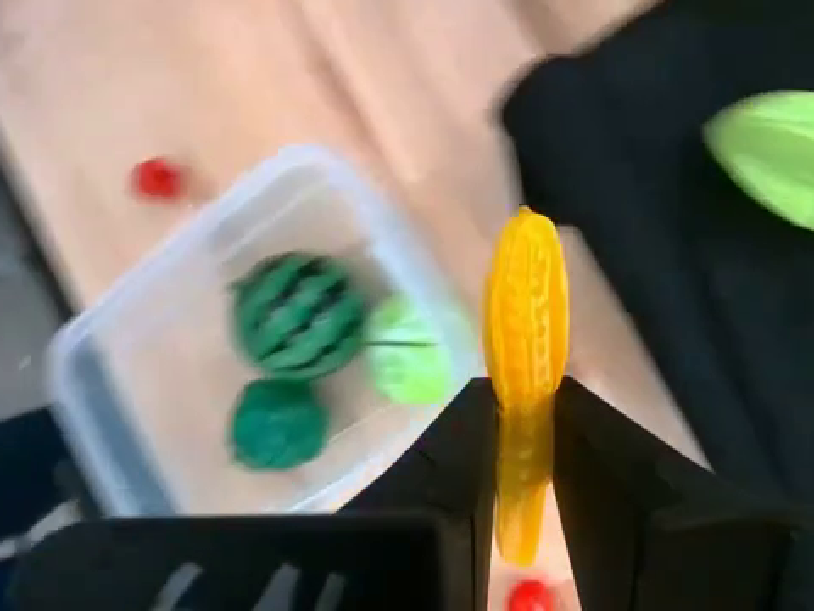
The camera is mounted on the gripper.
Q: A list of the two items meant to run from left to right was accidentally written right to left. Which item heads that mistaken list, the striped green melon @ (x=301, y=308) or the yellow toy corn cob?
a. the striped green melon
b. the yellow toy corn cob
A: b. the yellow toy corn cob
Q: Asked which side of the striped green melon the yellow toy corn cob is on, which answer would be a lie, left or right?
a. right
b. left
A: b. left
Q: Dragging both straight at the camera, does the yellow toy corn cob reach it after the striped green melon?
a. yes
b. no
A: b. no
